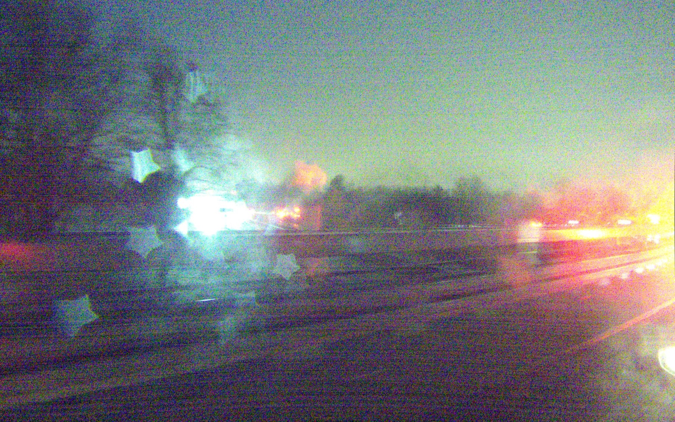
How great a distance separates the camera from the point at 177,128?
65.3ft

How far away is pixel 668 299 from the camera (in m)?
6.71

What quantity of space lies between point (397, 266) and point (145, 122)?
2041cm

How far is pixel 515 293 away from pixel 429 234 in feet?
4.27

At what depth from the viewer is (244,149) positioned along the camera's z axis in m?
22.1

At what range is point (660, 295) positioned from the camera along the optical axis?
6904 millimetres

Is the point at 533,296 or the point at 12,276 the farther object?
the point at 533,296

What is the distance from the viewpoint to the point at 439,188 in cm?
6314

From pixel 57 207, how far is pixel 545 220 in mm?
23512

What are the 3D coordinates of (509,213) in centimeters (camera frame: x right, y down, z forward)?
(214, 0, 437)

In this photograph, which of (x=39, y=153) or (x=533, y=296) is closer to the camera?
(x=533, y=296)

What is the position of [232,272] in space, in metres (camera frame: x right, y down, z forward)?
(-0.77, 0.41, 2.50)

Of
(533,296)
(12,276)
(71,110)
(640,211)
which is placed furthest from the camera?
(640,211)

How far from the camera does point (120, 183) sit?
21881 mm

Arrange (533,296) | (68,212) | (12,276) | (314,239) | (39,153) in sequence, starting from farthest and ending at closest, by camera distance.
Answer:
1. (68,212)
2. (39,153)
3. (533,296)
4. (314,239)
5. (12,276)

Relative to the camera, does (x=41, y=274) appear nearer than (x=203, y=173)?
Yes

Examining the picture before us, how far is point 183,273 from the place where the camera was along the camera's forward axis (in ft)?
7.63

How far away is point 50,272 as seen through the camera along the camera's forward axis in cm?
198

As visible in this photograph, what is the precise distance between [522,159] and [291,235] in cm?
293

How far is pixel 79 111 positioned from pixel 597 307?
72.4 ft

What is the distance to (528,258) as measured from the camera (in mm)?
4248

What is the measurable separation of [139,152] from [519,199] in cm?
1774

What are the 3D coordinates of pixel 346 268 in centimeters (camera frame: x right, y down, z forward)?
(6, 46, 302)
